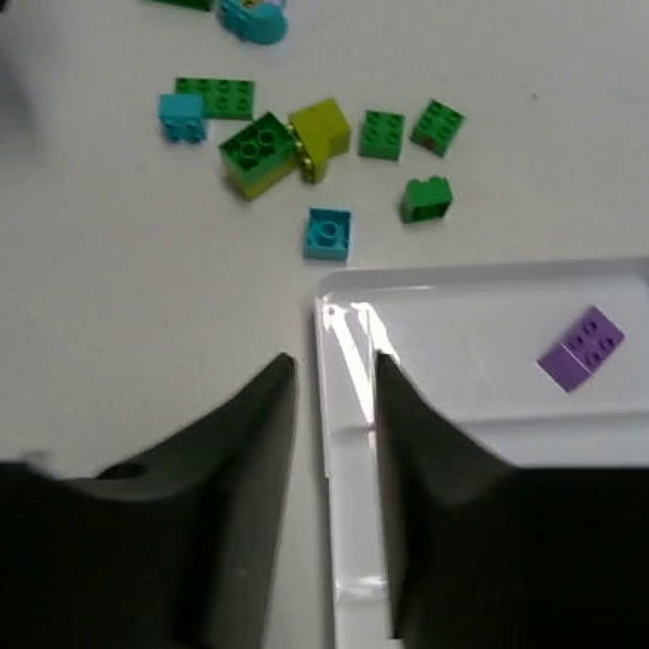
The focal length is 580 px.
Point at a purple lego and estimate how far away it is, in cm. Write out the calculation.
Position in the image: (592, 338)
Opposite edges: (554, 378), (610, 321)
Size in the image = √((610 − 554)² + (378 − 321)²) = 80 px
Actual size ≈ 5.8 cm
Distance = focal length × actual size ÷ size in the image = 580 × 5.8 ÷ 80 = 42.0 cm
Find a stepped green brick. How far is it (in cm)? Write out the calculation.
Position in the image: (229, 96)
Opposite edges: (213, 118), (215, 79)
Size in the image = √((215 − 213)² + (118 − 79)²) = 39 px
Actual size ≈ 3.2 cm
Distance = focal length × actual size ÷ size in the image = 580 × 3.2 ÷ 39 = 47.6 cm
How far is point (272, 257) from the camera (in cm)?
43.4
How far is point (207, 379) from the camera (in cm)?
40.5
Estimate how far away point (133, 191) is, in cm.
44.0
